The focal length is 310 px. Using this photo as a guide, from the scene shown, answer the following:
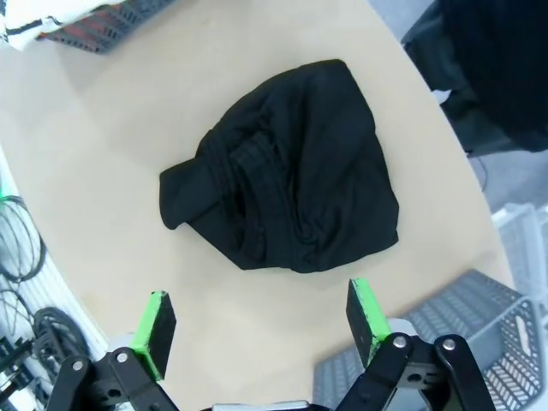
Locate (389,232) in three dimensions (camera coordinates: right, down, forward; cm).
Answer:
(13.2, 2.3, 34.6)

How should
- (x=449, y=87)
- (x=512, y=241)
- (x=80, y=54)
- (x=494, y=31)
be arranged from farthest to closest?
1. (x=512, y=241)
2. (x=449, y=87)
3. (x=80, y=54)
4. (x=494, y=31)

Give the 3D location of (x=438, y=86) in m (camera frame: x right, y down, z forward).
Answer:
(0.332, -0.255, 0.539)

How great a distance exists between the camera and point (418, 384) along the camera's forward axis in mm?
86

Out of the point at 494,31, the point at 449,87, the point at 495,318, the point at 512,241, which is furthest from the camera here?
the point at 512,241

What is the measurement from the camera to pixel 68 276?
0.42 meters

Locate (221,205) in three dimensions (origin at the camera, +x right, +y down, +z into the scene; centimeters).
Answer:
(-6.0, -0.9, 34.9)

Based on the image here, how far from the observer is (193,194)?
0.35 m

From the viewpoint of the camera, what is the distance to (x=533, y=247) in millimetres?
1092

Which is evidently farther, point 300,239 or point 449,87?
point 449,87

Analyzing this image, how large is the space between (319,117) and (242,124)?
8.0 cm

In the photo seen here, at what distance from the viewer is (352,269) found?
38.5 centimetres

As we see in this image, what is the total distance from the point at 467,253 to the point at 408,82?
24.0cm

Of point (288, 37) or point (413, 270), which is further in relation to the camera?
point (413, 270)

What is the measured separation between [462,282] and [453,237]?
62 mm

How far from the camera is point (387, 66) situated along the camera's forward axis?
34.1 cm

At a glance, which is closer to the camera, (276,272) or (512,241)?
(276,272)

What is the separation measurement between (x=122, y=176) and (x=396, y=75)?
1.238 feet

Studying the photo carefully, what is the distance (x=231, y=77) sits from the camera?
0.36m

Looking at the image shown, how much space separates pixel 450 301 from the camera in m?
0.34

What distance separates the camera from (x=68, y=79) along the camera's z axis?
1.202 ft

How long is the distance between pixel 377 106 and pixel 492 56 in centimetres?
22.1

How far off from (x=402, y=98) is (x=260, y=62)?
179mm
